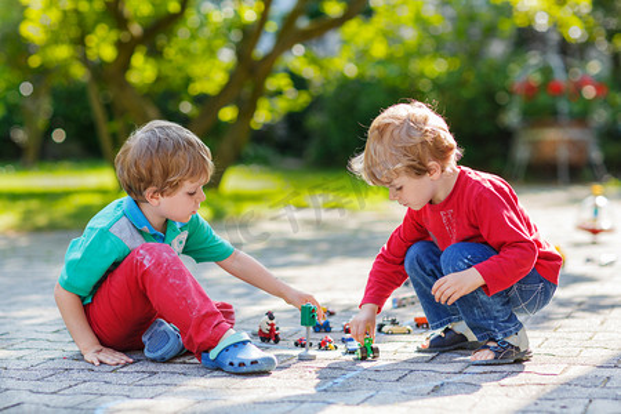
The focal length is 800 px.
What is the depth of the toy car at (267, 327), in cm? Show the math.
Opposite edges: (269, 310), (274, 344)
Real size: about 14.6 cm
Size in the image = sqrt((274 - 269)^2 + (344 - 310)^2) = 34 px
Distance = focal length * real size / size in the image = 800 * 14.6 / 34 = 343.5 cm
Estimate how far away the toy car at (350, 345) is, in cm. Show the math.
Opposite edges: (348, 334), (348, 354)
Real size: about 7.9 cm
Size in the image = 354 - 334 = 20 px
Distance = focal length * real size / size in the image = 800 * 7.9 / 20 = 316.0 cm
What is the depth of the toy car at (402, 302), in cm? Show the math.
Opposite edges: (391, 303), (417, 300)
Real size: about 14.0 cm
Size in the image = sqrt((417 - 391)^2 + (303 - 300)^2) = 26 px
Distance = focal length * real size / size in the image = 800 * 14.0 / 26 = 430.8 cm
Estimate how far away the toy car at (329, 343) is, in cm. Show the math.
Opposite edges: (317, 346), (337, 346)
Real size: about 8.3 cm
Size in the image = 337 - 317 = 20 px
Distance = focal length * real size / size in the image = 800 * 8.3 / 20 = 332.0 cm
